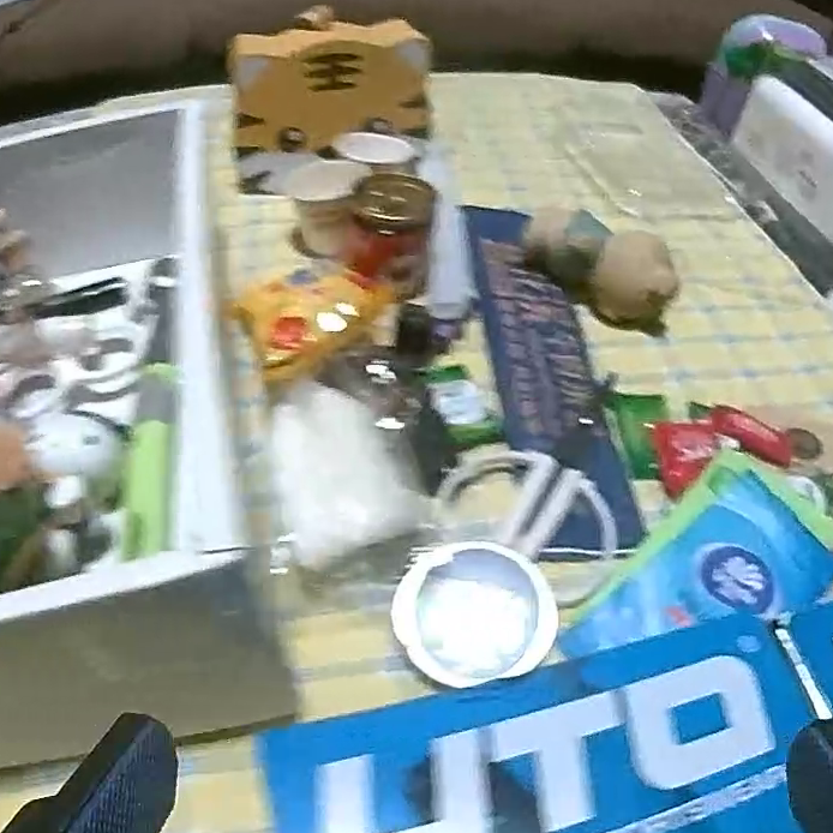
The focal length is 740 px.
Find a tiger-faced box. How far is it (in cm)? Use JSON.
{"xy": [334, 85], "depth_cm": 42.6}
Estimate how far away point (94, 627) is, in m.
0.17
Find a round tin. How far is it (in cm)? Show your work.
Pixel: (474, 616)
Opposite edges: (393, 627), (556, 597)
Size in pixels = sqrt((556 - 393)^2 + (627 - 597)^2) = 166 px
Real size ≈ 6.3 cm
Depth = focal length * real size / size in pixels = 740 * 6.3 / 166 = 28.1 cm
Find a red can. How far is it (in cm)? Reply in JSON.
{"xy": [396, 226], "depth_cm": 36.9}
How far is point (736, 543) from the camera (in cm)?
31.2
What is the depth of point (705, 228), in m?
0.51
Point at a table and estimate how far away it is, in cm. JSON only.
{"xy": [742, 271], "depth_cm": 48.2}
